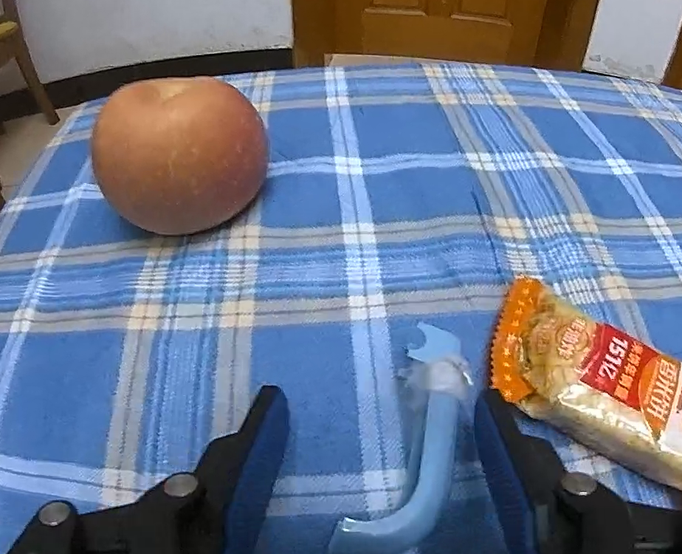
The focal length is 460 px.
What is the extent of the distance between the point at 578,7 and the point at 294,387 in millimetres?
1523

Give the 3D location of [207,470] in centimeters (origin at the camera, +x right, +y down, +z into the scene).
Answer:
(-2.8, 3.9, 8.3)

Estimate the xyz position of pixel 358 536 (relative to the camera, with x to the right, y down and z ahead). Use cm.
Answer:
(0.3, 6.8, 10.5)

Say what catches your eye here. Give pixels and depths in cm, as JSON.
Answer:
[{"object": "blue plaid tablecloth", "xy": [466, 207], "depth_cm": 19.5}, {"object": "orange snack packet", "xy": [613, 391], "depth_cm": 11.3}, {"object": "apple", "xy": [178, 155], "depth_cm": 15.5}]

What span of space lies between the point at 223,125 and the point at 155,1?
1.45 metres

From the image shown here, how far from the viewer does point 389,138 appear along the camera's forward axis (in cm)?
23.1

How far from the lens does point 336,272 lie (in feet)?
0.57

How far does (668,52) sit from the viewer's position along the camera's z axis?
3.794 feet

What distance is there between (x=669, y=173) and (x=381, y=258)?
18.8 cm

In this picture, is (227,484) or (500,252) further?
(500,252)

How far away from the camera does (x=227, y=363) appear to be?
0.15 m

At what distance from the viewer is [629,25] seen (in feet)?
3.68

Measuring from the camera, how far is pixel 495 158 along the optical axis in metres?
0.22

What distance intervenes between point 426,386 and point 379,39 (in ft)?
5.41

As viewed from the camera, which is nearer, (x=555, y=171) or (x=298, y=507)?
(x=298, y=507)

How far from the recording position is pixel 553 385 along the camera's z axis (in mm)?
121

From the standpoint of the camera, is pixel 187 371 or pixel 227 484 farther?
pixel 187 371

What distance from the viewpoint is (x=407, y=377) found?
133 millimetres
